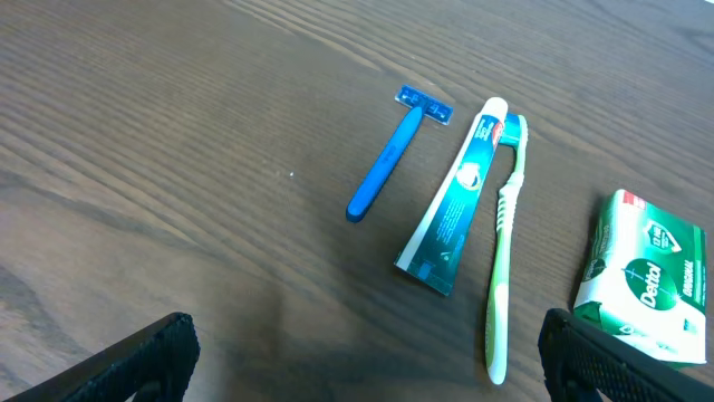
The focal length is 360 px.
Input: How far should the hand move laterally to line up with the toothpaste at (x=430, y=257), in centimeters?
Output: Roughly 3.9 cm right.
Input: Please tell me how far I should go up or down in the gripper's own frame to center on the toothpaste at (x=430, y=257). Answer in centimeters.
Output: Go 4.2 cm down.
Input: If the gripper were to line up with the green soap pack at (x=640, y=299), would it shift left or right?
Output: The green soap pack at (x=640, y=299)? right.
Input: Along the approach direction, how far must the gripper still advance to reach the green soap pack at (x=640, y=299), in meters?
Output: 0.071 m ahead.
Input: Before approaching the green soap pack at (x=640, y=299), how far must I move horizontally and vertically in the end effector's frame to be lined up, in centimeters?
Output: Move 14.4 cm right and 5.2 cm down.
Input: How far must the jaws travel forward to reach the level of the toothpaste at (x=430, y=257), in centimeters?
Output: Roughly 9.4 cm.
